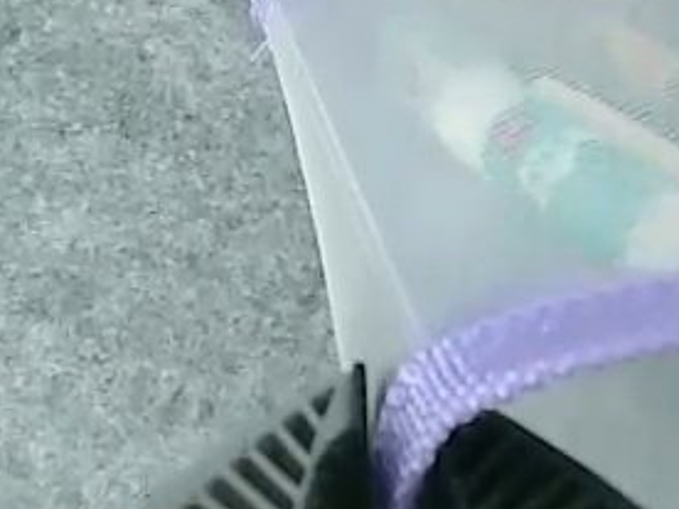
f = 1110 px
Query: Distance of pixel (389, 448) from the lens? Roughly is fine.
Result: 12 cm
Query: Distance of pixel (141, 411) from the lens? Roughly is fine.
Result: 29 cm
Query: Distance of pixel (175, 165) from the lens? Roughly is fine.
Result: 30 cm
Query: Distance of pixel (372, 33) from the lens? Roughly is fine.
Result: 27 cm
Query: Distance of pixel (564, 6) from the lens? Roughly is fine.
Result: 28 cm
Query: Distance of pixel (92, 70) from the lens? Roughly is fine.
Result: 30 cm
